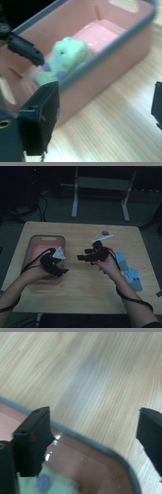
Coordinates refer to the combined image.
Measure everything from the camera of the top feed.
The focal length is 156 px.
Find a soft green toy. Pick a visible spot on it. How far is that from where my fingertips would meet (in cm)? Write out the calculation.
Where the fingertips would meet: pixel (103, 94), depth ≈ 11.2 cm
Soft green toy: pixel (69, 57), depth ≈ 26.1 cm
Forward = object depth - fingertip depth = 26.1 - 11.2 = 14.9 cm
Right of the fingertips ≈ -4.4 cm
Down from the fingertips ≈ -5.5 cm
Distance = √(forward² + right² + down²) = √(14.9² + (-4.4)² + (-5.5)²) = 16.5 cm
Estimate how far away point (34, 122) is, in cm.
6.7
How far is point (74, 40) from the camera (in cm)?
27.9
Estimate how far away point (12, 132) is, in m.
0.060
